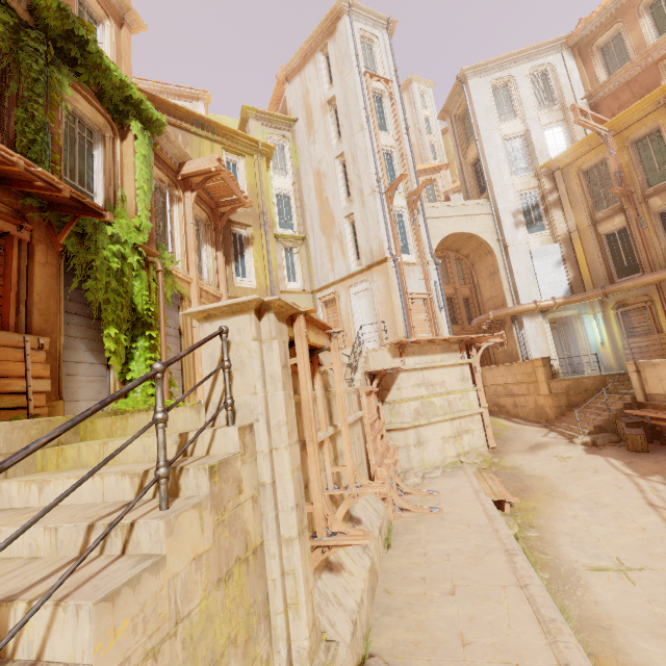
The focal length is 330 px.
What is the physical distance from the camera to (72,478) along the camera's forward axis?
282cm

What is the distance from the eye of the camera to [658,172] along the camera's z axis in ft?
52.4

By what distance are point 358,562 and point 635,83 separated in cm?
2657

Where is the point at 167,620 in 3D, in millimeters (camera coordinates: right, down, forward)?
(-975, 1691, 1957)

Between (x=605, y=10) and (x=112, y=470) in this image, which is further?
(x=605, y=10)

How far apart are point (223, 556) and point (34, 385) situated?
5.82 metres

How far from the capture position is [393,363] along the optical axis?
43.8 feet

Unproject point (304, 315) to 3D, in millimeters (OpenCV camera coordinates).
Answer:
(-359, -215, 4172)

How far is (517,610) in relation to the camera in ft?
16.2

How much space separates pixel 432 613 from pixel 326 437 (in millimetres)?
3080

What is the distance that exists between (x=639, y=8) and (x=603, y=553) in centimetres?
2642

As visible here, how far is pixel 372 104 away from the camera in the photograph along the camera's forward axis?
18812 millimetres

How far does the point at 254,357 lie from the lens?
11.3 feet

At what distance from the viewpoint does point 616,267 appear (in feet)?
57.8

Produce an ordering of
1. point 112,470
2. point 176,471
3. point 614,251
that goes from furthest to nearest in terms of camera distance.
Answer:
point 614,251
point 112,470
point 176,471

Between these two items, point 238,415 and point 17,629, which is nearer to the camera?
point 17,629

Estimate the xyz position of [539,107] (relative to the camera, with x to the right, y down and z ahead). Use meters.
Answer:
(12.81, -13.98, 20.66)

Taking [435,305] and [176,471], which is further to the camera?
[435,305]

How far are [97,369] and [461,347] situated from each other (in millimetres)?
13334

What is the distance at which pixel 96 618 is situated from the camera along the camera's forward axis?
1.57 meters

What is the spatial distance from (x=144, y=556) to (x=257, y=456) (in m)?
1.33

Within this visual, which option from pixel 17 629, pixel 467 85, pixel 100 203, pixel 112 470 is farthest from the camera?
pixel 467 85

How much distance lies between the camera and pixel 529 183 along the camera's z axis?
20125 millimetres
